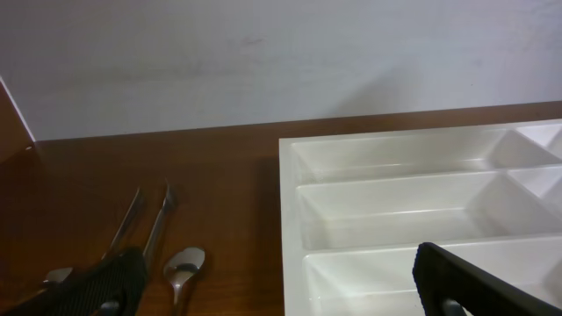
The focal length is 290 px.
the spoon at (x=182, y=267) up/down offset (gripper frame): Down 16.4 cm.
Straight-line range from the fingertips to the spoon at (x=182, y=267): 24.5 cm.
